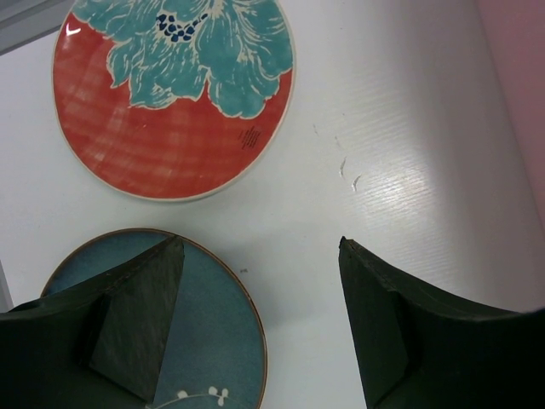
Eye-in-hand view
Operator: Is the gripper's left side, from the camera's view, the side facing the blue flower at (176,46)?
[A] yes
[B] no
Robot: [A]
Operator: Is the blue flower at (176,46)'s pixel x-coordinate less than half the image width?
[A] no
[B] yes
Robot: [B]
